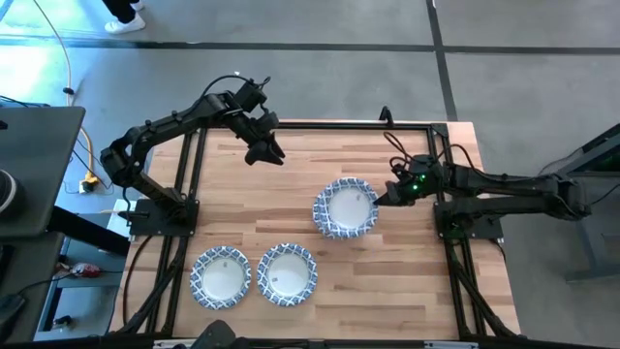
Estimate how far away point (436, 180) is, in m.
0.79
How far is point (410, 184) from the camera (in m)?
0.85
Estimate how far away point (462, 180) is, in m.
0.77
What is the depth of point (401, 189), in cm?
86.2
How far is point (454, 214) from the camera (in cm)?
91.2
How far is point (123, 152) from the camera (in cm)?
70.2
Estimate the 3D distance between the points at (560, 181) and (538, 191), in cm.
6.3
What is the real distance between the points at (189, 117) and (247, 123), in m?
0.15
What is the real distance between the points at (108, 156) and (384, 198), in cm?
70.5
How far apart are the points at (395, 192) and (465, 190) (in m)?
0.17
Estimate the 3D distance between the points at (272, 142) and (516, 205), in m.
0.68
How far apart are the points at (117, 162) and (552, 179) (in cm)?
98.4
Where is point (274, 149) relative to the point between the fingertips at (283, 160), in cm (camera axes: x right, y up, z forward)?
-2.6, 3.2, 1.0
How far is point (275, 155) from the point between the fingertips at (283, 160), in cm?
4.6
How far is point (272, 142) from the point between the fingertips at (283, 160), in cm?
6.2
